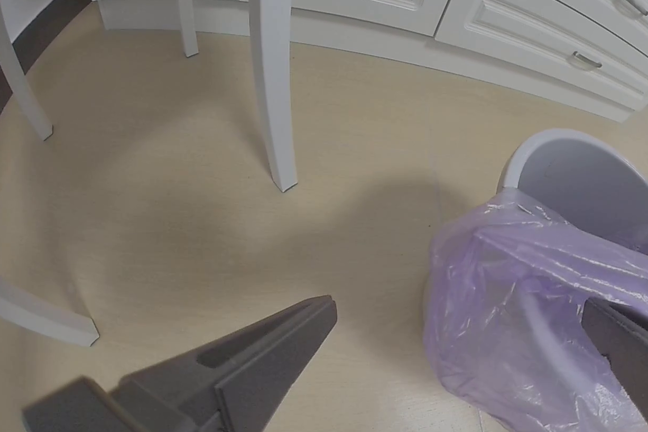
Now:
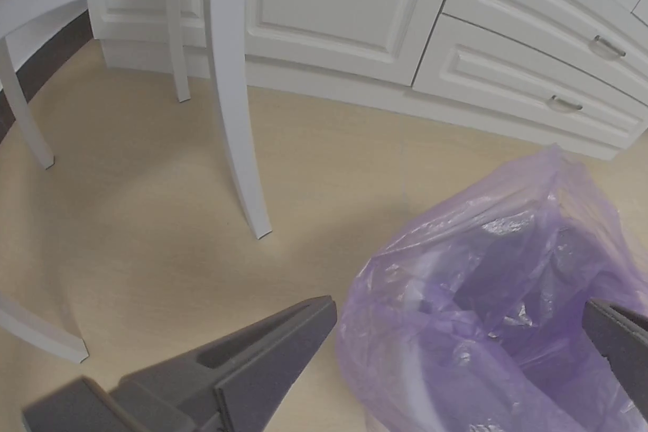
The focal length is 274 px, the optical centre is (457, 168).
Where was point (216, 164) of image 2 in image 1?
[231, 117]
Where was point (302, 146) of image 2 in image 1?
[321, 96]
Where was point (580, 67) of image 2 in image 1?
[603, 24]
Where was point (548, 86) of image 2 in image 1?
[570, 42]
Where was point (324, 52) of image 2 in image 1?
out of view
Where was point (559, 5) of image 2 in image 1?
out of view
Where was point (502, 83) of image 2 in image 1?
[526, 36]
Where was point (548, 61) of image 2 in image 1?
[573, 15]
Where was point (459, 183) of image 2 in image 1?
[483, 136]
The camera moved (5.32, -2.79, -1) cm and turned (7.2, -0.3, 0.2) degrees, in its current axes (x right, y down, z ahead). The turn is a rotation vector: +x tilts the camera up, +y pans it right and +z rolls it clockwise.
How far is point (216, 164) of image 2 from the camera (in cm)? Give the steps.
Match in image 1: (231, 117)
Lens distortion: too large to triangulate
Depth ≈ 37.1 cm
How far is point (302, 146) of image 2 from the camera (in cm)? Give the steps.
Match in image 1: (321, 96)
Lens distortion: too large to triangulate
Depth ≈ 47.6 cm
